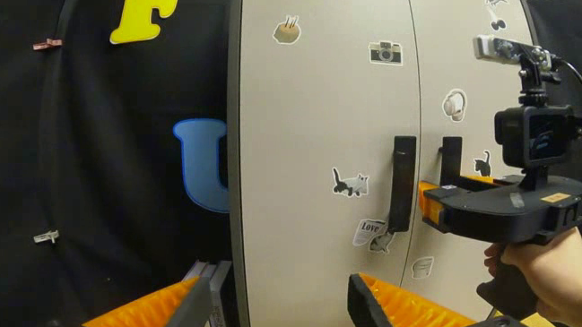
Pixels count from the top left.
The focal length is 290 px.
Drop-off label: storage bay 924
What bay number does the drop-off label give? Storage bay 924
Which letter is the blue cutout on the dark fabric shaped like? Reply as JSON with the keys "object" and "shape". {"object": "blue cutout", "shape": "letter U"}
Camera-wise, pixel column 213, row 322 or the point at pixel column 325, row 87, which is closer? The point at pixel column 325, row 87.
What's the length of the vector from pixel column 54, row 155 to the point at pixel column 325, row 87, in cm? Around 82.1 cm.
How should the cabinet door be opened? Grip its dark vertical handle firmly and pull the door gently outward, keeping clear of the other door.
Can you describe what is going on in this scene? A pale cabinet with two doors and dark handles stands in front of black fabric, and its doors are decorated with stickers. On the right, a hand holds a black device with orange tips and a camera mounted on it, close to the handles. Colourful letter shapes are on the dark fabric to the left.
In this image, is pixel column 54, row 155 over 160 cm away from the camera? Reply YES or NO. NO.
